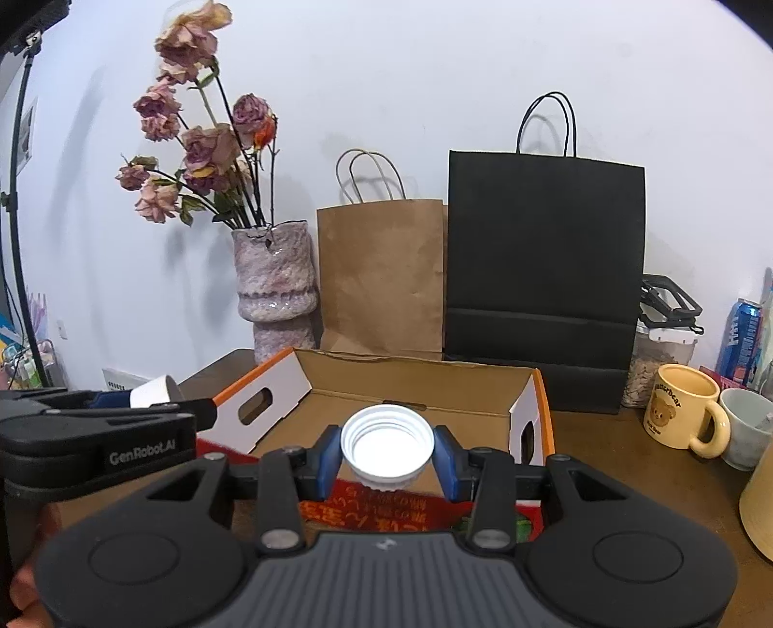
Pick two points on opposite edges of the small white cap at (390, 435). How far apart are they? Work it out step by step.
Physical span ≈ 3.5 cm
Endpoints: (361, 482), (408, 408)
Apparent span = √((408 - 361)² + (482 - 408)²) = 88 px
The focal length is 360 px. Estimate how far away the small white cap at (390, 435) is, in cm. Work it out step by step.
Depth = focal length × physical span / apparent span = 360 × 3.5 / 88 = 14.3 cm
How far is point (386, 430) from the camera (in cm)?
14.0
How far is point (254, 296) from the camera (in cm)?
51.6
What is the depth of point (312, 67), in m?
0.473
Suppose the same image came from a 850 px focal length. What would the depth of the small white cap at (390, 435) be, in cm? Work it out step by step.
Depth = focal length × physical span / apparent span = 850 × 3.5 / 88 = 33.8 cm
